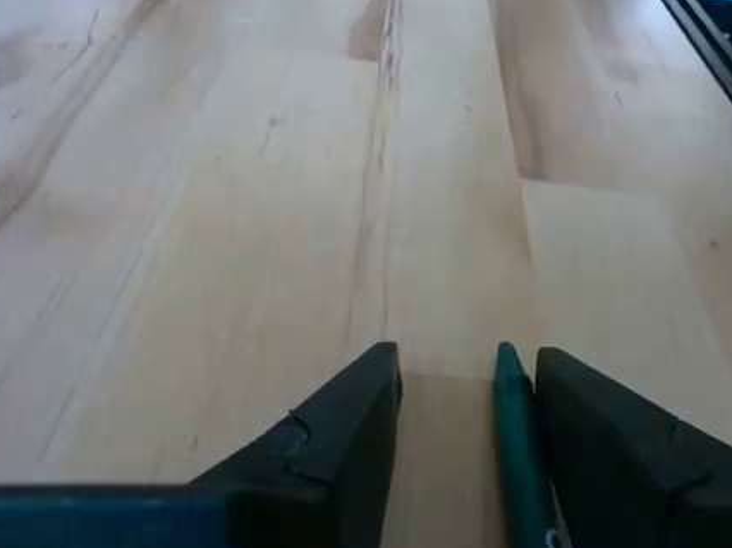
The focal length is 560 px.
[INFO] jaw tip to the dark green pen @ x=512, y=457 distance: 0.7 inches
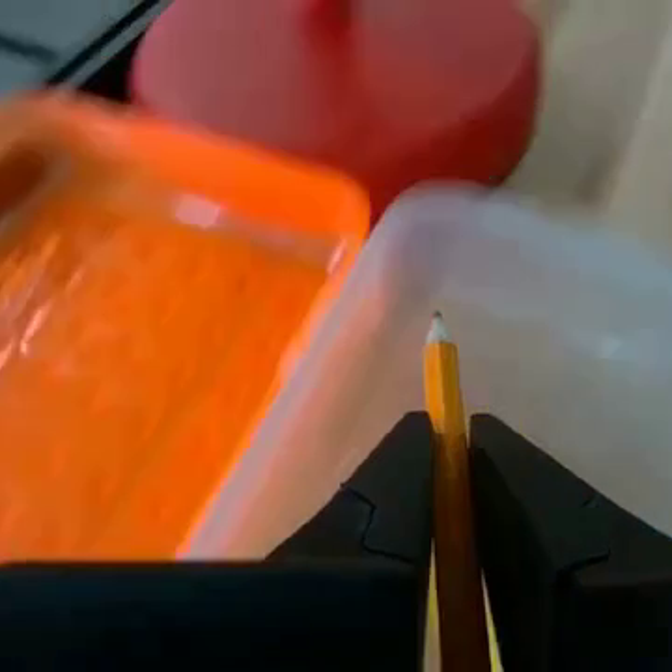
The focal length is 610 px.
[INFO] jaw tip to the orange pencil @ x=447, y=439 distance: 0.5 inches
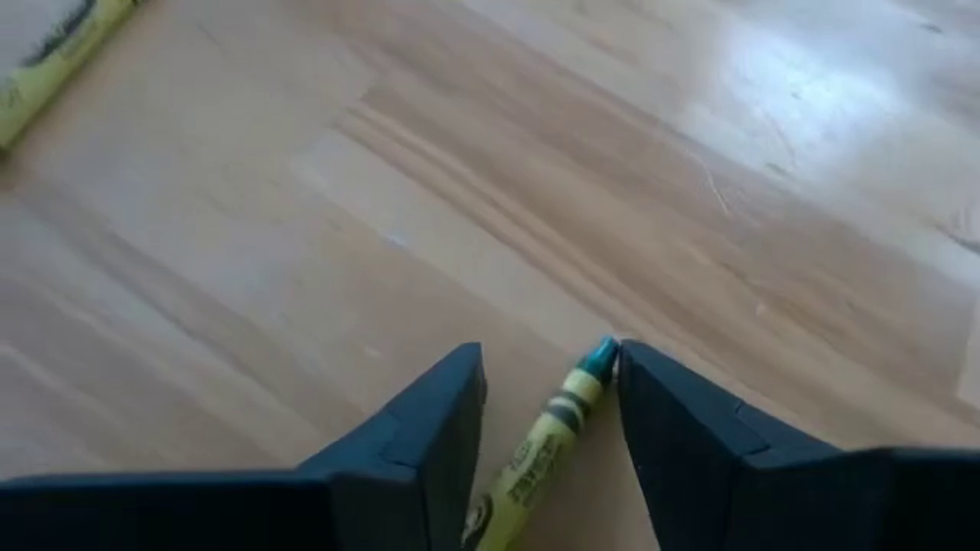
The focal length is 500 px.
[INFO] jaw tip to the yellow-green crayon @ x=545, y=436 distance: 0.7 inches
